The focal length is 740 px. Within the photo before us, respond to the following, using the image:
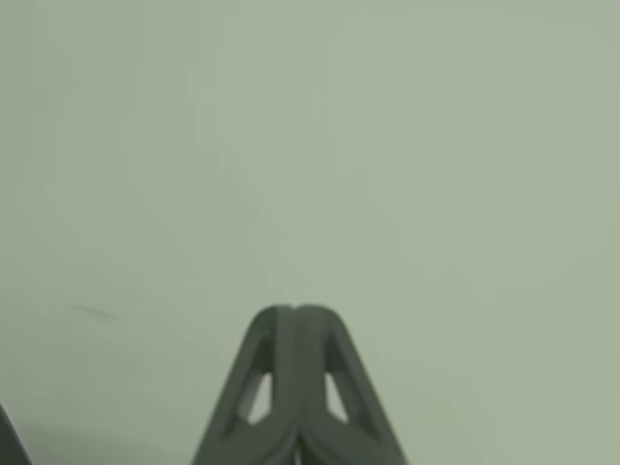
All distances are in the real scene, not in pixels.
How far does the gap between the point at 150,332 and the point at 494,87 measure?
368mm

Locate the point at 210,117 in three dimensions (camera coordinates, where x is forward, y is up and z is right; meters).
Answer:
(0.548, 0.086, -0.074)

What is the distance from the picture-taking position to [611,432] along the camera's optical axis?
0.676 meters

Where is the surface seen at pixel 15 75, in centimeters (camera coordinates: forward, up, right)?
(54.1, 11.7, -22.0)

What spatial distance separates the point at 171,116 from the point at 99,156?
7.1 centimetres

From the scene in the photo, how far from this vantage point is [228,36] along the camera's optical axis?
0.514 metres

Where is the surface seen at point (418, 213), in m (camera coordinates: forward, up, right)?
(0.577, 0.015, 0.085)

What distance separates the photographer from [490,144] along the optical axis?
54.0cm

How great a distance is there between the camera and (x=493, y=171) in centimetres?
55.1

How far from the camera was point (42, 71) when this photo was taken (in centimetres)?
53.8

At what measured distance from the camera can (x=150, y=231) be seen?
0.606m

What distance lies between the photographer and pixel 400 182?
564mm

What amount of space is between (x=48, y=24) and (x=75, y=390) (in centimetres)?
36.4

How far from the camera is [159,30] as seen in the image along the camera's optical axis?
1.690 ft

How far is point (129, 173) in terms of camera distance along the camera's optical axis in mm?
579
